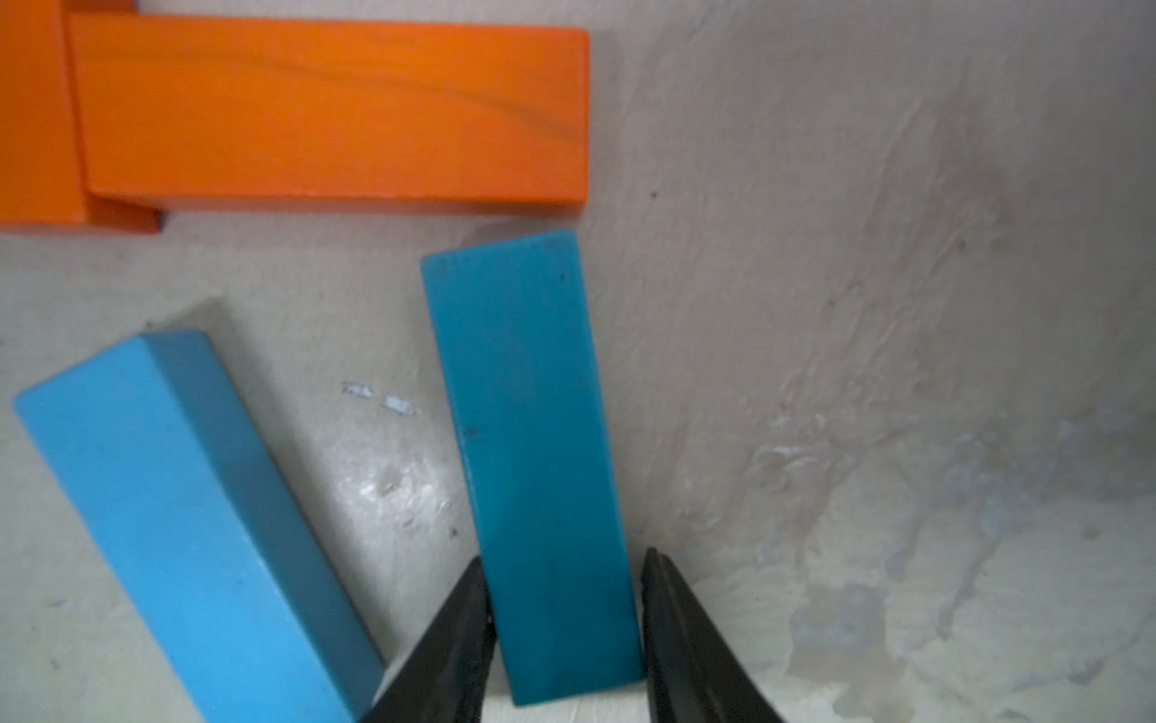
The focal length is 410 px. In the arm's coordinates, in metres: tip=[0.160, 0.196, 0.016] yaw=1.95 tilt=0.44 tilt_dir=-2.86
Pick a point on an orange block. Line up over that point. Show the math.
Orange block: at (247, 114)
Going straight down, the gripper lands at: (574, 590)
Error right in the image ≈ -0.060 m
Error up in the image ≈ 0.092 m
Image right, in the arm's axes = (cos(yaw), sin(yaw)) = (cos(1.95), sin(1.95)) = (-0.370, 0.929)
Image up, in the arm's axes = (-sin(yaw), cos(yaw)) = (-0.929, -0.370)
Move = error right * image right + error up * image up = -0.060 * (-0.370, 0.929) + 0.092 * (-0.929, -0.370) = (-0.063, -0.090) m
New position = tip + move = (0.160, 0.196) + (-0.063, -0.090) = (0.097, 0.106) m
Distance to move = sqrt((-0.063)^2 + (-0.090)^2) = 0.110 m
Lined up before the move (within 0.02 m)? 0.110 >= 0.02, so no
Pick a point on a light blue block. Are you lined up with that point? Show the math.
Light blue block: at (138, 425)
Going straight down, the gripper lands at: (574, 590)
Error right in the image ≈ -0.084 m
Error up in the image ≈ 0.039 m
Image right, in the arm's axes = (cos(yaw), sin(yaw)) = (cos(1.95), sin(1.95)) = (-0.370, 0.929)
Image up, in the arm's axes = (-sin(yaw), cos(yaw)) = (-0.929, -0.370)
Move = error right * image right + error up * image up = -0.084 * (-0.370, 0.929) + 0.039 * (-0.929, -0.370) = (-0.005, -0.092) m
New position = tip + move = (0.160, 0.196) + (-0.005, -0.092) = (0.155, 0.104) m
Distance to move = sqrt((-0.005)^2 + (-0.092)^2) = 0.092 m
Lined up (within 0.02 m)? 0.092 >= 0.02, so no
